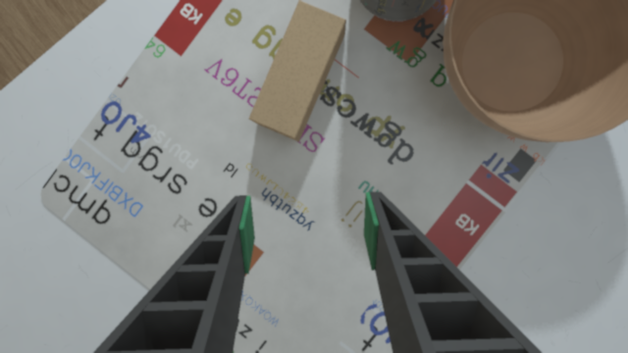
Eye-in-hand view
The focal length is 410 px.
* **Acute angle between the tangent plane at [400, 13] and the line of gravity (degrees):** 0°
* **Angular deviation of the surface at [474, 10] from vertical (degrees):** 34°
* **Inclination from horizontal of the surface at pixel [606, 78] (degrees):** 64°
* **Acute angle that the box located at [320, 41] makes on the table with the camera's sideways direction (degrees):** 67°
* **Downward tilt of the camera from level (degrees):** 87°
